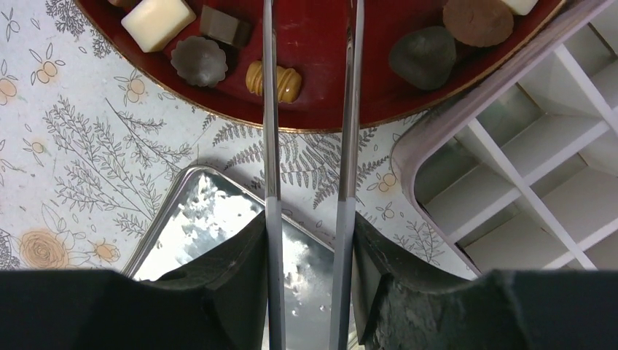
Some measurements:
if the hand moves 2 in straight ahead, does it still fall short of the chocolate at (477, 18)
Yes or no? Yes
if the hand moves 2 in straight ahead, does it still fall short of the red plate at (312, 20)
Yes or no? Yes
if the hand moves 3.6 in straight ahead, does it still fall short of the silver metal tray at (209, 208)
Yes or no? No
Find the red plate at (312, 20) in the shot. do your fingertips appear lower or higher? Lower
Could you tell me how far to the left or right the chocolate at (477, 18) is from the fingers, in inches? 3.3 in to the right
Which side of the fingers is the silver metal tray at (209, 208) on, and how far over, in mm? 72 mm to the left
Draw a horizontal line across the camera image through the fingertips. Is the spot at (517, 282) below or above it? Below
